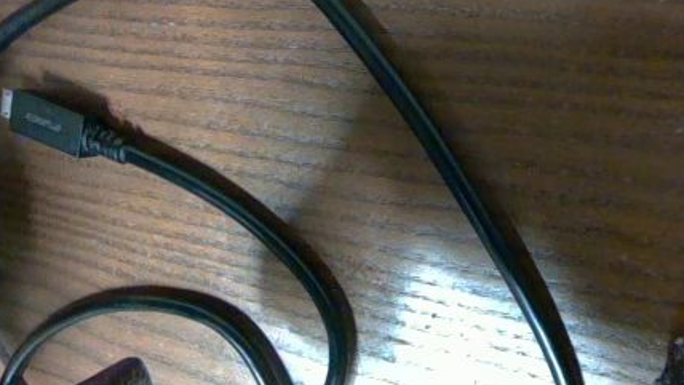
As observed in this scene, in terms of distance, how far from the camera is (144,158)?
12.4 cm

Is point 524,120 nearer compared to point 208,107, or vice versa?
point 524,120

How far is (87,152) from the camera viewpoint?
129 millimetres

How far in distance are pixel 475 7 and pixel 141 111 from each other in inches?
3.07

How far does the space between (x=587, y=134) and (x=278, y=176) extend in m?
0.062

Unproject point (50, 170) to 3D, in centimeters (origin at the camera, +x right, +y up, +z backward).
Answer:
(-7.3, 0.5, -13.9)

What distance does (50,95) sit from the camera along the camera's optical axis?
0.135 meters

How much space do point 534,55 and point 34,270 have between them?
139mm

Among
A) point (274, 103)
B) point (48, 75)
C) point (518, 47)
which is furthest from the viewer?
point (48, 75)

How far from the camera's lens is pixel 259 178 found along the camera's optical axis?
11.5 cm

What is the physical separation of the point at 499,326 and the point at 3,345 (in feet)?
0.476

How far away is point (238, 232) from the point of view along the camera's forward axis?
12.0 centimetres

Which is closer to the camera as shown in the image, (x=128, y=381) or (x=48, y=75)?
(x=128, y=381)

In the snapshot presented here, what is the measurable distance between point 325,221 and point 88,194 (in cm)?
6.4

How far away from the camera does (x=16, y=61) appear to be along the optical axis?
5.39 inches

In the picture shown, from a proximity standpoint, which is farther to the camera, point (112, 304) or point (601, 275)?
point (112, 304)

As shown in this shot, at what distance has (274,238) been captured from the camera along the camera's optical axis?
116 mm

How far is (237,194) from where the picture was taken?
11.8 cm

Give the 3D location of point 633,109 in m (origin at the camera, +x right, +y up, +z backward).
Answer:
(0.049, 0.014, -0.083)

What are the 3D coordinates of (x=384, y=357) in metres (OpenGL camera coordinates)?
(0.009, -0.036, -0.111)

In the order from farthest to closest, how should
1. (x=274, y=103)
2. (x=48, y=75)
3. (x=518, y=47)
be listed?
(x=48, y=75)
(x=274, y=103)
(x=518, y=47)

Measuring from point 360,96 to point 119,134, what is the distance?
0.201 feet

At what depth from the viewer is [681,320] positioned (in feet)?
0.279
